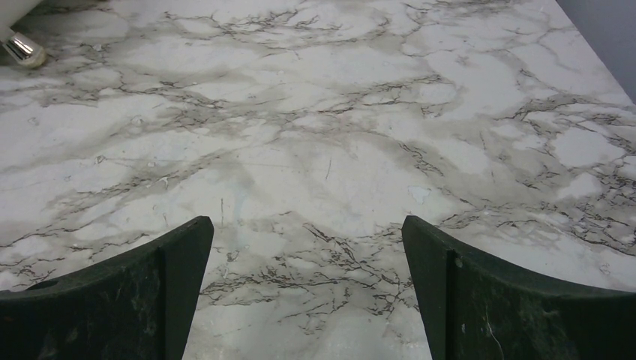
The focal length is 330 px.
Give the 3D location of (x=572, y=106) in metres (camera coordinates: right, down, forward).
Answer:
(0.228, -0.068, 0.290)

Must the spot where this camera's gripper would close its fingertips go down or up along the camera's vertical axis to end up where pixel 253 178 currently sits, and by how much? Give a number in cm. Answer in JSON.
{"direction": "up", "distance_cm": 2.1}

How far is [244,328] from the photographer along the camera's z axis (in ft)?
0.608

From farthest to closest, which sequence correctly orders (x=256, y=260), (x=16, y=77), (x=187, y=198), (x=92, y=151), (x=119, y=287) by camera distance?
(x=16, y=77), (x=92, y=151), (x=187, y=198), (x=256, y=260), (x=119, y=287)

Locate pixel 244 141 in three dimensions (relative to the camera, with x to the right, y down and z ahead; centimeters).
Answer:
(-6.1, -3.3, 26.2)

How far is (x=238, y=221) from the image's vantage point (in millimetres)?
222

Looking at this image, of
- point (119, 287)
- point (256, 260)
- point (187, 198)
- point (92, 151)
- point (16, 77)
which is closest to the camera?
point (119, 287)

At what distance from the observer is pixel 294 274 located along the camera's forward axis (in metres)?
0.203

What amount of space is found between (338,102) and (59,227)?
0.229m

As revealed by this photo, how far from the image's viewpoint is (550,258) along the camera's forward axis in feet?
0.694

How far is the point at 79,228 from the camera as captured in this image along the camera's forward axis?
0.217m

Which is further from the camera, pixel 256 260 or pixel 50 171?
pixel 50 171

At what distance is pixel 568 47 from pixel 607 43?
5.6cm

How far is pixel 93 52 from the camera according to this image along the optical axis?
0.321m

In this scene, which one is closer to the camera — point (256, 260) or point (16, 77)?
point (256, 260)

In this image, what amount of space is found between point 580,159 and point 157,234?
32.5cm

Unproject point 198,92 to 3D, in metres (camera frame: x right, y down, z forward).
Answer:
(-0.110, -0.081, 0.292)

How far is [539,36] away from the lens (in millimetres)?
350

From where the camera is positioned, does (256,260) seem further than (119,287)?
Yes

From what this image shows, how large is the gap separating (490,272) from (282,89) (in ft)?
0.827

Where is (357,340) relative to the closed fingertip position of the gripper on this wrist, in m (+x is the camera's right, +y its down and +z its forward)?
(0.028, 0.071, 0.034)

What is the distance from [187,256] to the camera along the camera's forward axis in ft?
0.396

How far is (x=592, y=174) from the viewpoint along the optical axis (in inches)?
9.81

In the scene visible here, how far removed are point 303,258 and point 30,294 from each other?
15.6cm

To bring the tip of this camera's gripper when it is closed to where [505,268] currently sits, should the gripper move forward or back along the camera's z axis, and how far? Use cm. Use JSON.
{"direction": "back", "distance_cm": 6.4}

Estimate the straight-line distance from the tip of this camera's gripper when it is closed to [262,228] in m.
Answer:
0.079

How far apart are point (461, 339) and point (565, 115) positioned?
0.282m
